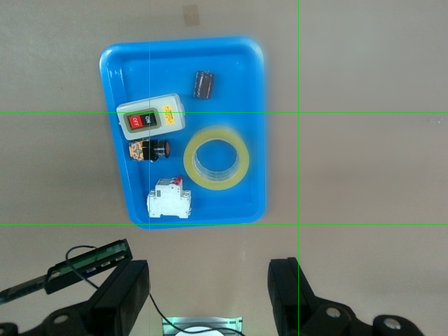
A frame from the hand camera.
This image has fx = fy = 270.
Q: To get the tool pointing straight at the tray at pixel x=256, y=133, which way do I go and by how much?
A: Right: 2.5 inches and up: 3.9 inches
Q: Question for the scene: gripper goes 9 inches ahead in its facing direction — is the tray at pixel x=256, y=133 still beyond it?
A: Yes
